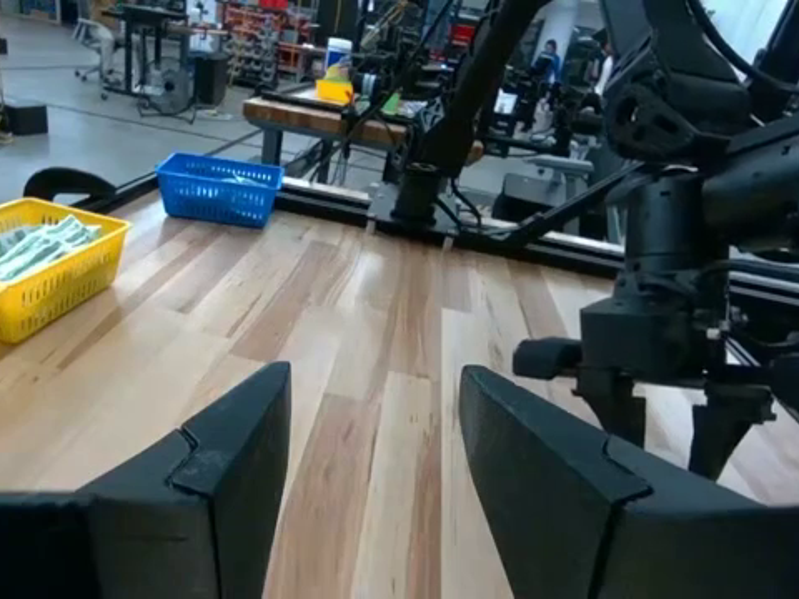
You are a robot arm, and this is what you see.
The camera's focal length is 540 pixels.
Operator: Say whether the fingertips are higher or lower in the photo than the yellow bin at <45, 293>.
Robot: Lower.
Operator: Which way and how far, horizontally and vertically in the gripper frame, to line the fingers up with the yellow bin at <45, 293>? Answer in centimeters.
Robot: Left 22.3 centimeters, then down 7.3 centimeters.
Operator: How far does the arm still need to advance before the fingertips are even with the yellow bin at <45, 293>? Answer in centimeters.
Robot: 27.9 centimeters.
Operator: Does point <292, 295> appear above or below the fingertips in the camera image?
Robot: Above.
